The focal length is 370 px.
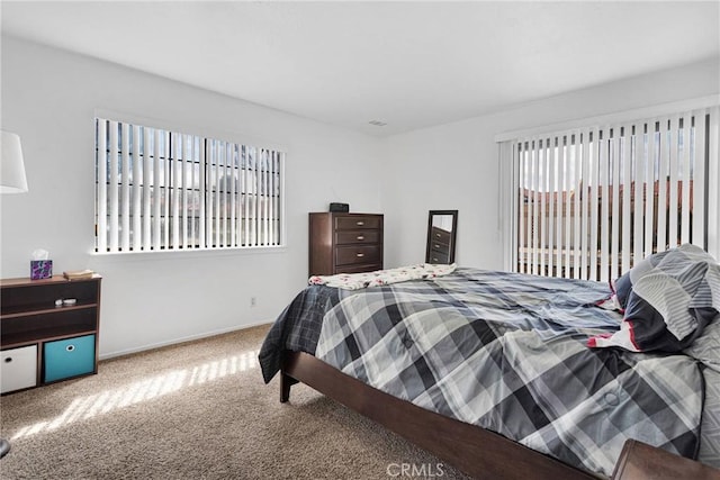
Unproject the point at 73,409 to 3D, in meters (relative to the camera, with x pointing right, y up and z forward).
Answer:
(-1.73, -1.03, 2.22)

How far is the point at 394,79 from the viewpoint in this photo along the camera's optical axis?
130 inches

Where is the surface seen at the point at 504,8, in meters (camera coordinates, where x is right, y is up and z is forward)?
(0.87, 1.40, 2.23)

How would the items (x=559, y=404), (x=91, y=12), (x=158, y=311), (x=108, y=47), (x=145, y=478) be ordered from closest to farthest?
(x=559, y=404)
(x=145, y=478)
(x=91, y=12)
(x=108, y=47)
(x=158, y=311)

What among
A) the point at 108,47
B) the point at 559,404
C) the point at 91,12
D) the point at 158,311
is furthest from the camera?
the point at 158,311

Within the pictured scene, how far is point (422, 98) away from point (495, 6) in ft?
5.26

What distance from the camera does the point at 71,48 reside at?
2.82 m

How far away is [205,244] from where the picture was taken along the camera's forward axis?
12.3 feet

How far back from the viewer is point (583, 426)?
1.15m

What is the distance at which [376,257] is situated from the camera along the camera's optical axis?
16.2 ft

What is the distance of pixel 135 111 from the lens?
3.23 meters

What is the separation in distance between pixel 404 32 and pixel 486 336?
6.83 ft

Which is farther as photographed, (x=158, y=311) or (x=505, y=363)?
(x=158, y=311)

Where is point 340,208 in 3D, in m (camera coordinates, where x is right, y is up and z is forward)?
(-0.25, 0.40, 4.73)

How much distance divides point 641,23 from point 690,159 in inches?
53.9

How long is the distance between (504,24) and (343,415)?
2.66 metres

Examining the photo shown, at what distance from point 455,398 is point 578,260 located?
2.86m

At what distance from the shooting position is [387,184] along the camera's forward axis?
18.1ft

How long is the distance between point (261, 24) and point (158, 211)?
1951 millimetres

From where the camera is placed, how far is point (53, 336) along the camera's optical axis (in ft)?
8.58

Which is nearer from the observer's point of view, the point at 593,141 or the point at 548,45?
the point at 548,45

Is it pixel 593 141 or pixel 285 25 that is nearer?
pixel 285 25

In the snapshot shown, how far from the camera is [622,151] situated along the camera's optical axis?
341cm
